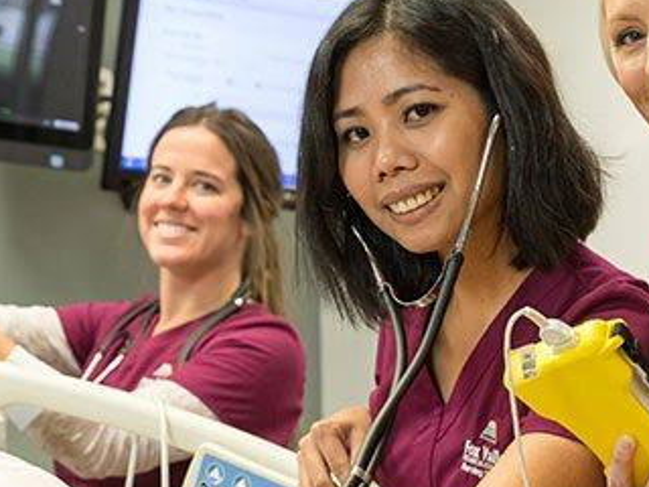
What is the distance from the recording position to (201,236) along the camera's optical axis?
8.90 ft

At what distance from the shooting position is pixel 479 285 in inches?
66.0

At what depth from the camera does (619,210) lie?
13.6 feet

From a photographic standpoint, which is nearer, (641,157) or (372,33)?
(372,33)

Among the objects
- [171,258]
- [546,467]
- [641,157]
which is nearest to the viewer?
[546,467]

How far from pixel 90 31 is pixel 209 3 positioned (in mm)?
348

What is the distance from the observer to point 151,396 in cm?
232

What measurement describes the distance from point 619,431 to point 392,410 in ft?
1.02

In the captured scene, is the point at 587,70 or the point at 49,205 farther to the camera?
the point at 587,70

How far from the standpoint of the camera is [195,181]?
2.76 metres

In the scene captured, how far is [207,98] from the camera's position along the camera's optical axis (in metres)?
3.48

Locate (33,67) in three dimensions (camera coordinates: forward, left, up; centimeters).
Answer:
(312, 63, 38)

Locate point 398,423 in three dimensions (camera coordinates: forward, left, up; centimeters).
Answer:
(168, -9, -21)

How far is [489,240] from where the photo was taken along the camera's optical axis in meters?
1.67

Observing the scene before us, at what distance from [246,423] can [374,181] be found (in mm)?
954

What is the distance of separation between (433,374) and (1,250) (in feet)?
6.36

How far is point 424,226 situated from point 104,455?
0.92 m

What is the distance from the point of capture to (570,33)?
422 cm

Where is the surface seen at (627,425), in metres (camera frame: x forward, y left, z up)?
(1.27, -0.27, -0.16)

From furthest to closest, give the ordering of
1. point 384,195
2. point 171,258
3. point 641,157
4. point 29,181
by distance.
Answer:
point 641,157, point 29,181, point 171,258, point 384,195

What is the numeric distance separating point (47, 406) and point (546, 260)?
0.80 metres

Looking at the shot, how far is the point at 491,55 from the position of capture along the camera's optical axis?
1.63m

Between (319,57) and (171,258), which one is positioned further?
(171,258)
